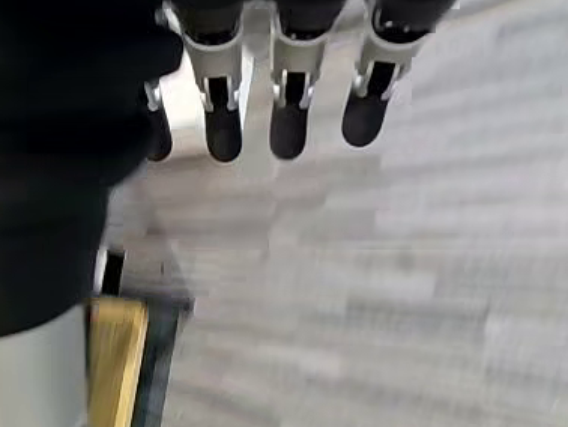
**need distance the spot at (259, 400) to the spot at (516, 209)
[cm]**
46.5 cm

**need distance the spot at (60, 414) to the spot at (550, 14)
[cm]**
79.6 cm

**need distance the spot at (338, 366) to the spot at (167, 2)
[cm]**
70.9 cm

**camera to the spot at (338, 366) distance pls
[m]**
0.716 m

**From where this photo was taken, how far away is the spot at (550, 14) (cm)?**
70.4 cm

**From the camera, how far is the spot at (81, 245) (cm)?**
5.9 cm

